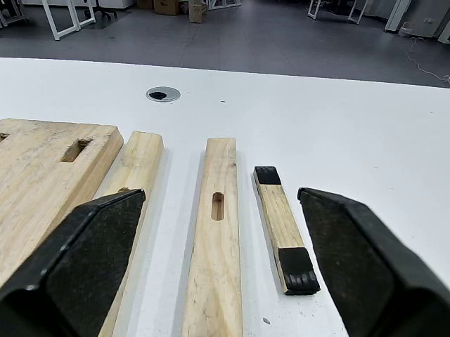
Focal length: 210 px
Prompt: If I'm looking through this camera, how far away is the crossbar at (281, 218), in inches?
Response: 7.7 inches

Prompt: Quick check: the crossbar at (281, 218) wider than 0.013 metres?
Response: yes

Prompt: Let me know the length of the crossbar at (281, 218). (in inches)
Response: 5.3 inches

